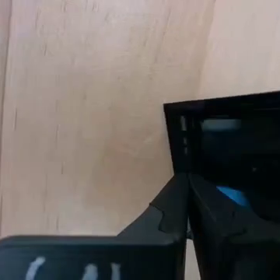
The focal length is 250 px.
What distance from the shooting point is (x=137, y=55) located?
0.107 m

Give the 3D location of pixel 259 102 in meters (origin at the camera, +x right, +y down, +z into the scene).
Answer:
(0.055, -0.017, 0.110)

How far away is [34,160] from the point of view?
0.109 meters

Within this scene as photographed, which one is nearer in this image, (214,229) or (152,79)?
(214,229)

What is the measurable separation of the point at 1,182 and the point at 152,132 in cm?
6.6

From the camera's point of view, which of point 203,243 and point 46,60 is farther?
point 46,60

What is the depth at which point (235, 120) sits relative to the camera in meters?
0.110

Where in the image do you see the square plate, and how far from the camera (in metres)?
(259, 162), 0.112 metres

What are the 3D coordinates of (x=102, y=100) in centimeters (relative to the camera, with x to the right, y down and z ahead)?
(-1.5, -1.6, 10.8)

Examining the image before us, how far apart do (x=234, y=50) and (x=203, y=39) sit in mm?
16

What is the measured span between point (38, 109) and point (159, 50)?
0.056m

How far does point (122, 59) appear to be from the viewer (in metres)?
0.107

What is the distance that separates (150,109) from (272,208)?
7.6cm

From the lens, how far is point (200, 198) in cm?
7.9

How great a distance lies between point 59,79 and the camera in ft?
0.345

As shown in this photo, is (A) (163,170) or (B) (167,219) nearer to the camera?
(B) (167,219)

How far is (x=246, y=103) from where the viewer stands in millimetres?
110

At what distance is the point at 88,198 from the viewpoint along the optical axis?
0.376 ft
